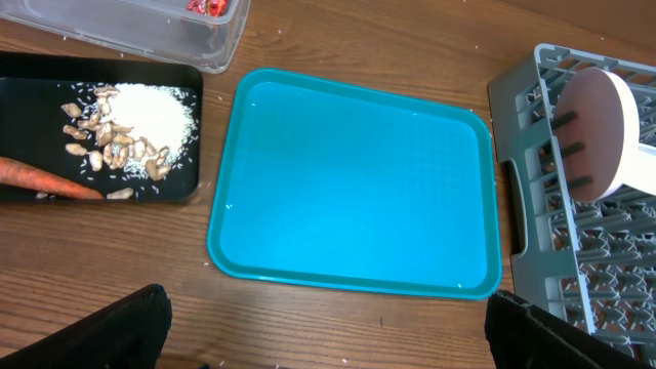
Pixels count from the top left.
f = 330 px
The left/right gap between the gripper fingers and the carrot at (18, 174) measures 346 millimetres to the left.
In the left-right direction, the tray at (354, 209) is displaced from the claw by 35 millimetres to the right.
